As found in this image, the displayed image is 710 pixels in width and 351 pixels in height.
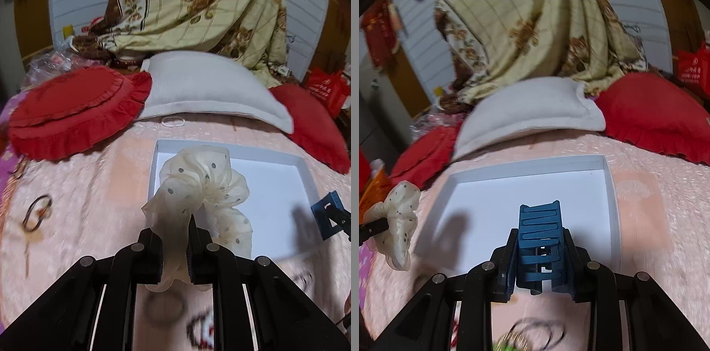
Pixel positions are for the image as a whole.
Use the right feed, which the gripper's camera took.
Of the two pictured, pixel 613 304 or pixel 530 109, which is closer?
pixel 613 304

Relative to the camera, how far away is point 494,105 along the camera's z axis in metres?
0.405

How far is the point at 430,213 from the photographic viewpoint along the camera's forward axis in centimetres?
29.1

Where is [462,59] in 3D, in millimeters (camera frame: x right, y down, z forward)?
(-412, -687, 727)

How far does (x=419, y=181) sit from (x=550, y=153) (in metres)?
0.368

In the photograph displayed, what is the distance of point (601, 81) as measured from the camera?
0.703m

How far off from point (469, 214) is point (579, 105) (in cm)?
31.6

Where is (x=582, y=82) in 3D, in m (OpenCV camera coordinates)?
(0.229, -0.467, 0.710)

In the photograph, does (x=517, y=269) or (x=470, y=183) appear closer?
(x=517, y=269)

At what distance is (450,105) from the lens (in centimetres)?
81.6

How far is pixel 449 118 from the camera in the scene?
2.665ft

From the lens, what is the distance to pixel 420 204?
1.241 ft

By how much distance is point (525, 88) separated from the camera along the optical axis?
39.9 cm

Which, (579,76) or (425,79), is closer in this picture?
(579,76)

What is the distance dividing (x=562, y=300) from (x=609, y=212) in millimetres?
134

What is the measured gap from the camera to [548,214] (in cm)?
11.3

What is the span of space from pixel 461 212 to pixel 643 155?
378 millimetres
